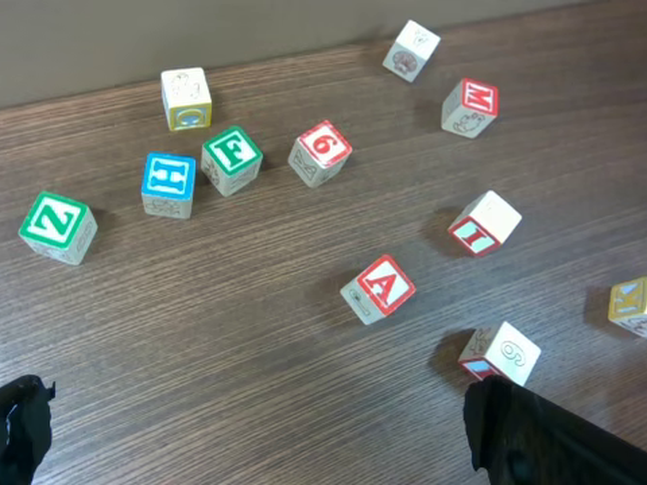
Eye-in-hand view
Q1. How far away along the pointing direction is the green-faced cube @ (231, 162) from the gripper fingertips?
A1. 20.8 cm.

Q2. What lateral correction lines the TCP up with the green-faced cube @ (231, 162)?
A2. Left 2.3 cm.

